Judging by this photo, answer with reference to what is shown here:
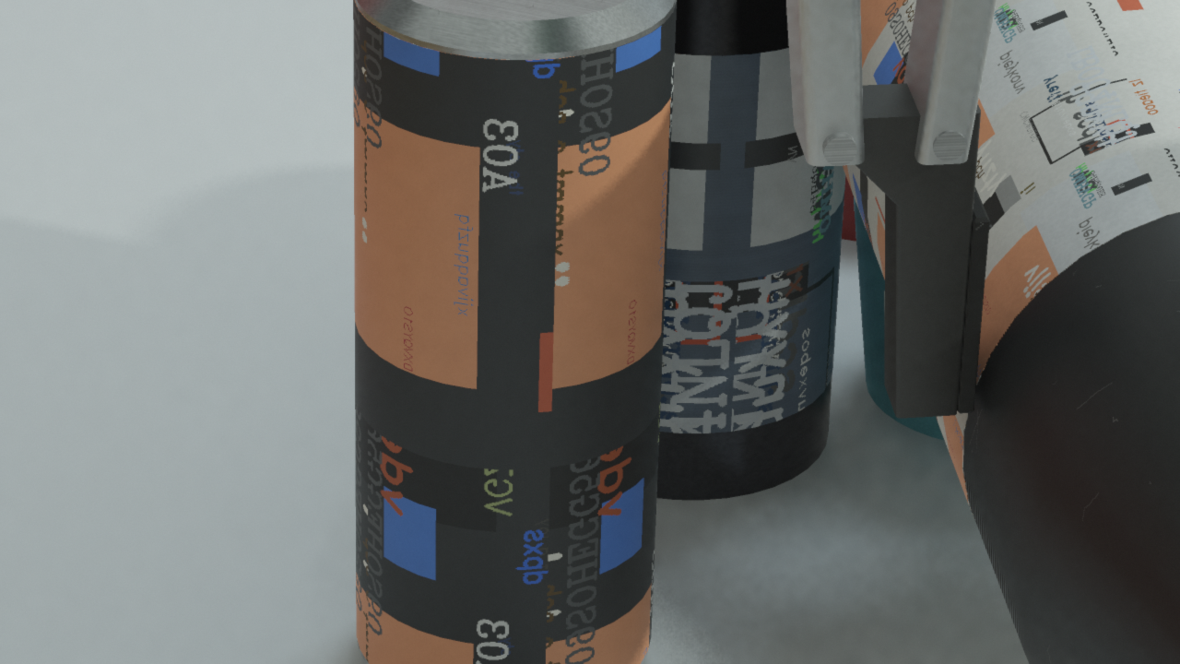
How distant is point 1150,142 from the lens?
539 millimetres

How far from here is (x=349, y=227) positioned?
81.9cm

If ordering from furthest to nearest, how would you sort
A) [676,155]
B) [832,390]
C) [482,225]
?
[832,390] → [676,155] → [482,225]

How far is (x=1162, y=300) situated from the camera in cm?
50.7

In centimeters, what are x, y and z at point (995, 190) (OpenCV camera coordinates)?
(6.0, -2.1, 55.1)

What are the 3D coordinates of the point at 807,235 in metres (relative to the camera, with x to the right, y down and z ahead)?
(0.041, -0.018, 0.702)

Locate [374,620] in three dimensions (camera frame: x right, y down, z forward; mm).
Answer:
(-38, 51, 651)

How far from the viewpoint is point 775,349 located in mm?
709

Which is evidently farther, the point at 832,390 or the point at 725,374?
the point at 832,390

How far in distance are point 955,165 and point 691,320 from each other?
7.74 inches

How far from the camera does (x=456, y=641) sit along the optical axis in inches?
25.17

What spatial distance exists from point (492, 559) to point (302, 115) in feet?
0.85

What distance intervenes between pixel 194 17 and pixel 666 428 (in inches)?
9.98

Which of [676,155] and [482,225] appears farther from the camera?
[676,155]

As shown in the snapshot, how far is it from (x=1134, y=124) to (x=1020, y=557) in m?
0.07

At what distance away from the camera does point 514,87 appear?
58.8 cm

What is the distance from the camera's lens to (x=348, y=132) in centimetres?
86.2

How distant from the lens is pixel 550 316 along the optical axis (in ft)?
2.00

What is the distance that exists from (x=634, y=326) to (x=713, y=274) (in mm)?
78

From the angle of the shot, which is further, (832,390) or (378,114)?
(832,390)

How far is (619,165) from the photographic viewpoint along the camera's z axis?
1.976 ft

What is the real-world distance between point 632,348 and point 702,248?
7.5 cm

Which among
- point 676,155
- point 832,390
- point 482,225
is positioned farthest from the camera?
point 832,390
